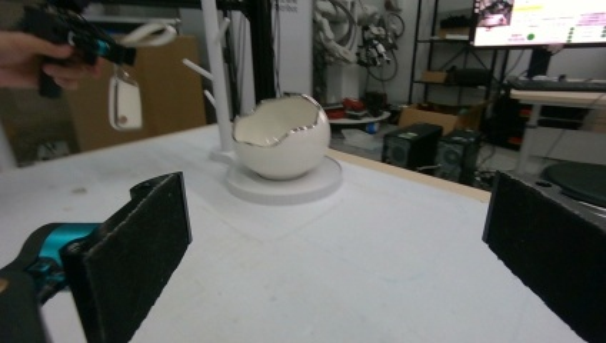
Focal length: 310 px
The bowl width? 0.130 m.
